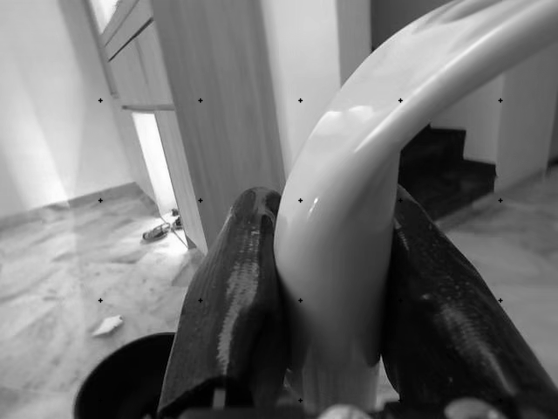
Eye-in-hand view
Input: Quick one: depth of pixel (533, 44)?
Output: 3.1 inches
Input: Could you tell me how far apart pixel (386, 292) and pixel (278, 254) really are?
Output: 0.8 inches
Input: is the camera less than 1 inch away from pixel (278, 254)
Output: nope
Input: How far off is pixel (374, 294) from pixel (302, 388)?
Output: 1.0 inches
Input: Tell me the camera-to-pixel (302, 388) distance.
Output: 2.7 inches
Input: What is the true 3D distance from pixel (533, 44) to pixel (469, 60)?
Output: 0.5 inches
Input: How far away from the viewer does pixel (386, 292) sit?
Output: 2.5 inches
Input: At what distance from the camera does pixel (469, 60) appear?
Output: 3.2 inches
